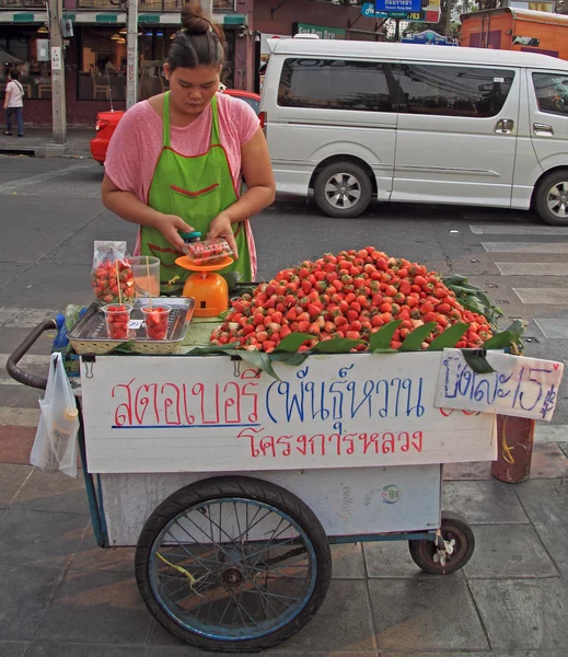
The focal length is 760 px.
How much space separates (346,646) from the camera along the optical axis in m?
2.81

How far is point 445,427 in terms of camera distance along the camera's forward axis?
259cm

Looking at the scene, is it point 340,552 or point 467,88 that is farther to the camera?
point 467,88

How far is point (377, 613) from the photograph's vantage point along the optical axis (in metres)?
2.98

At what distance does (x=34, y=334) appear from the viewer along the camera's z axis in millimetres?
2818

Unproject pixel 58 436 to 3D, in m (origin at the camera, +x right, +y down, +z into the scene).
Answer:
(-0.76, 0.36, 2.56)

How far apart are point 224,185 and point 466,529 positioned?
5.65 ft

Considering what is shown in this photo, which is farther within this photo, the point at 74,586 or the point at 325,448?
the point at 74,586

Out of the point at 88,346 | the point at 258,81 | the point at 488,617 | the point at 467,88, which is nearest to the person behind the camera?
the point at 88,346

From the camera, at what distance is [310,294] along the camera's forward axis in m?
2.73

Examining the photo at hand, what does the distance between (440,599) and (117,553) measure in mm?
1393

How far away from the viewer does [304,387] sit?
250 centimetres

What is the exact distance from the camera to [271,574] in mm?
2812

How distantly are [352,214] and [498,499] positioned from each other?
728 cm

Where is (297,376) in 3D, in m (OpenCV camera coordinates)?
(0.04, 0.15, 2.48)

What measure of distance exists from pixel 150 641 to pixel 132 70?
16.8 meters

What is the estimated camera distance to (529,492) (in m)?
3.91

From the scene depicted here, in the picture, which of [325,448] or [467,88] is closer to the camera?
[325,448]

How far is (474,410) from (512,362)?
0.20m

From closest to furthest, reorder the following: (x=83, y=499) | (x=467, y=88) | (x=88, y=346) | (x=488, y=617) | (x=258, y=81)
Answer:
(x=88, y=346)
(x=488, y=617)
(x=83, y=499)
(x=467, y=88)
(x=258, y=81)

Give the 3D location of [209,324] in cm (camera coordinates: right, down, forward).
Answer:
(-29, -1, 297)

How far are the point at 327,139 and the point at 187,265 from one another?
7732mm

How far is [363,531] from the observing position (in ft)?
9.10
